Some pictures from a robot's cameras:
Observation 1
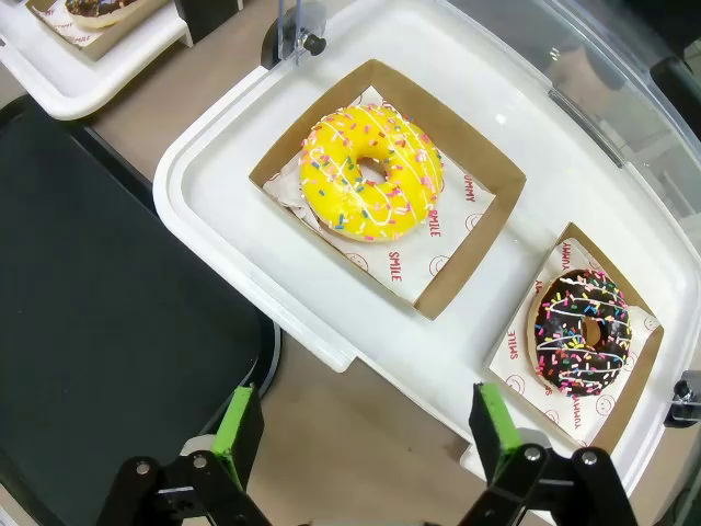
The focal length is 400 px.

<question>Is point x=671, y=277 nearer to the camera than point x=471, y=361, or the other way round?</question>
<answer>point x=471, y=361</answer>
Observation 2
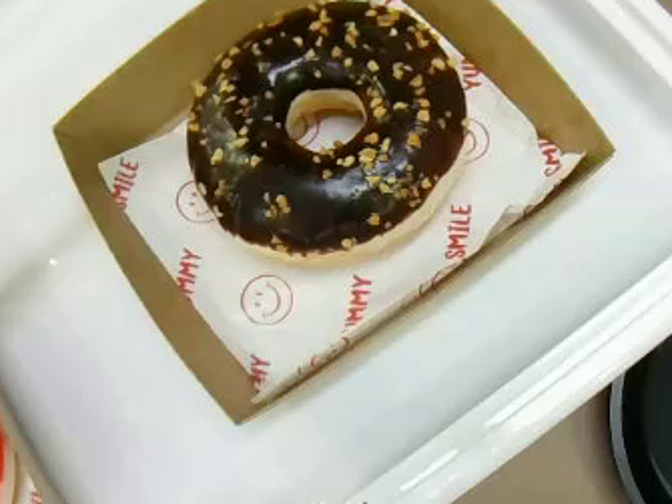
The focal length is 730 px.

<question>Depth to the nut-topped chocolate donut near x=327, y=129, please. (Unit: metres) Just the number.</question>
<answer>0.244</answer>
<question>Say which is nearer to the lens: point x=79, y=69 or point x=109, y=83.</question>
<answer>point x=109, y=83</answer>
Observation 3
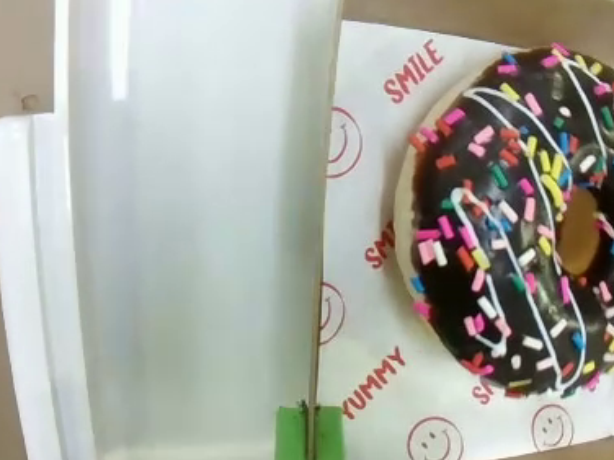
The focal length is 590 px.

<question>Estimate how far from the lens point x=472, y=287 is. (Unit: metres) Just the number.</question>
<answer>0.129</answer>
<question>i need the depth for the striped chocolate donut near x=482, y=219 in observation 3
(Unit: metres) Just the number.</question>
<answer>0.128</answer>
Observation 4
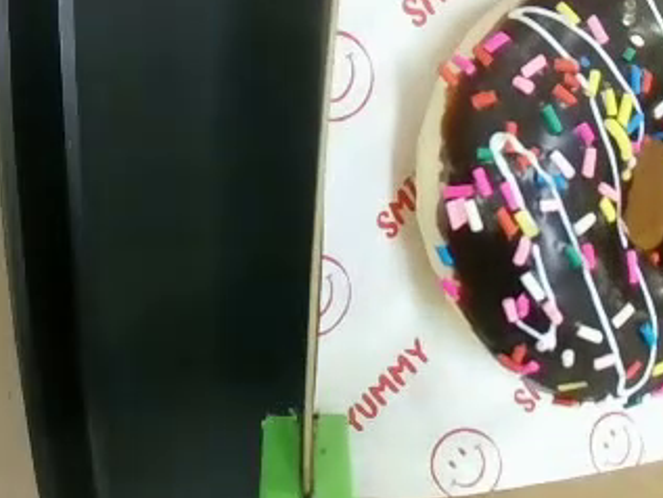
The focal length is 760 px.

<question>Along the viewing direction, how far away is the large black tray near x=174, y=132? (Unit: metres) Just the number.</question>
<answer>0.181</answer>
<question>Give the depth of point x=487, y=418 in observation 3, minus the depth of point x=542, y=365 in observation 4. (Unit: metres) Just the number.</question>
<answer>0.026</answer>
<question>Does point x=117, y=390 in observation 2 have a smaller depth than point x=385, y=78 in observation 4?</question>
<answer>no</answer>
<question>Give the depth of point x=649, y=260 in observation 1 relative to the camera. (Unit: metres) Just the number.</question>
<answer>0.303</answer>
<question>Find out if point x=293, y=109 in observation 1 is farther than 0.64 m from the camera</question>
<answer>no</answer>
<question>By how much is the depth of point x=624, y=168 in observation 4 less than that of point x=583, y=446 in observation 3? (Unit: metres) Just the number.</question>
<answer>0.039</answer>
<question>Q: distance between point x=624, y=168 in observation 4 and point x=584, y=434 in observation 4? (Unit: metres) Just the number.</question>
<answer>0.074</answer>
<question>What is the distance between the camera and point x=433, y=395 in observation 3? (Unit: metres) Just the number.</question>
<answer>0.162</answer>
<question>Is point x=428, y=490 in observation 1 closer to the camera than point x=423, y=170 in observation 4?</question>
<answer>no</answer>
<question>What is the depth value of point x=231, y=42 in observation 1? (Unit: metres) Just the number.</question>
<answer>0.282</answer>
